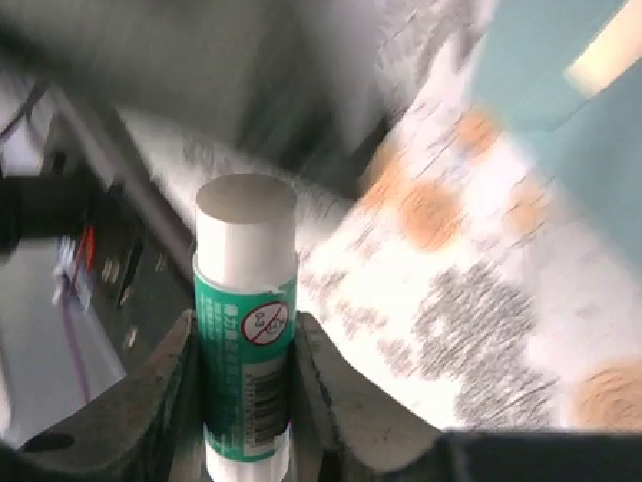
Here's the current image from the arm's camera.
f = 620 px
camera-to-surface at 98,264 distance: 0.51 m.
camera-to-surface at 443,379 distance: 0.26 m.
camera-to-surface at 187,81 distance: 0.08 m.
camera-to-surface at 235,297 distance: 0.11 m.
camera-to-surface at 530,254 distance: 0.23 m.
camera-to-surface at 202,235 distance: 0.11 m.
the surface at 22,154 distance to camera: 0.65 m.
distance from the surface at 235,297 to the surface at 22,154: 0.63 m.
